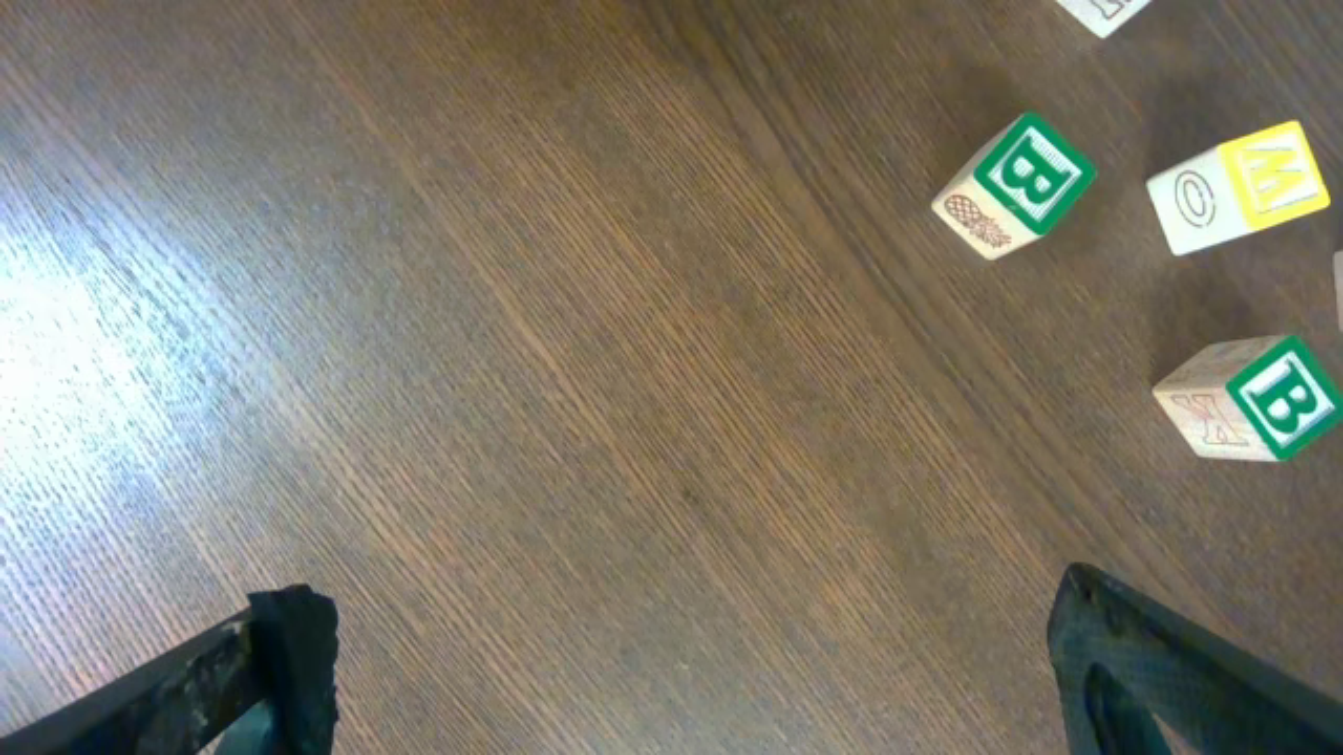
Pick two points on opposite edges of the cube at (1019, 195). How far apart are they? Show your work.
Real size ~ 3.2 cm
Edge pixels: (977, 153), (1052, 227)
Size in the image = sqrt((1052 - 977)**2 + (227 - 153)**2) = 105 px
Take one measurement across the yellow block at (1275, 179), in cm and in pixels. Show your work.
Real size ~ 2.9 cm
Edge pixels: (1258, 133), (1291, 220)
Size in the image = sqrt((1291 - 1258)**2 + (220 - 133)**2) = 93 px
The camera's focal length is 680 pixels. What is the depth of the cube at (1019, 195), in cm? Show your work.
Distance from the camera = focal length * real size / size in the image = 680 * 3.2 / 105 = 20.7 cm
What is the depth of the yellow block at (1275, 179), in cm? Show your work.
Distance from the camera = focal length * real size / size in the image = 680 * 2.9 / 93 = 21.2 cm
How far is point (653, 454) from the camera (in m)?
0.228
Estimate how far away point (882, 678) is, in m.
0.226
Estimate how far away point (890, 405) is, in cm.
23.3
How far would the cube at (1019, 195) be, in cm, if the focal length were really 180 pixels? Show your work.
Distance from the camera = focal length * real size / size in the image = 180 * 3.2 / 105 = 5.5 cm
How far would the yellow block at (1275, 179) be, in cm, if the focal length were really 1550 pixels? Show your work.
Distance from the camera = focal length * real size / size in the image = 1550 * 2.9 / 93 = 48.3 cm
